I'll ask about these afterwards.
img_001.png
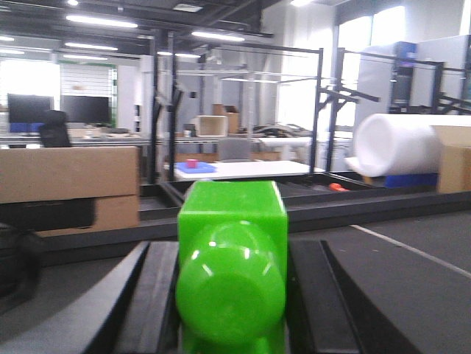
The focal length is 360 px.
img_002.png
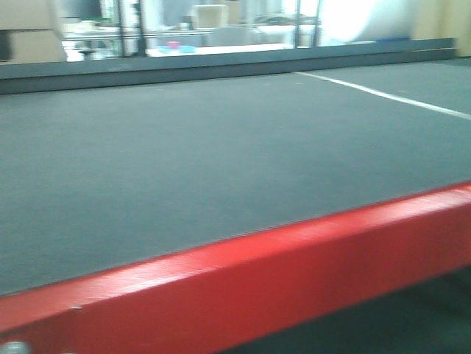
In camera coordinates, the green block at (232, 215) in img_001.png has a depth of 11 centimeters.
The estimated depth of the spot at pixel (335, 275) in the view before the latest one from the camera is 10 centimeters.
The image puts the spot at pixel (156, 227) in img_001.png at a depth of 105 centimeters.
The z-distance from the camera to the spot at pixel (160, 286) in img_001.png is 10 centimeters.
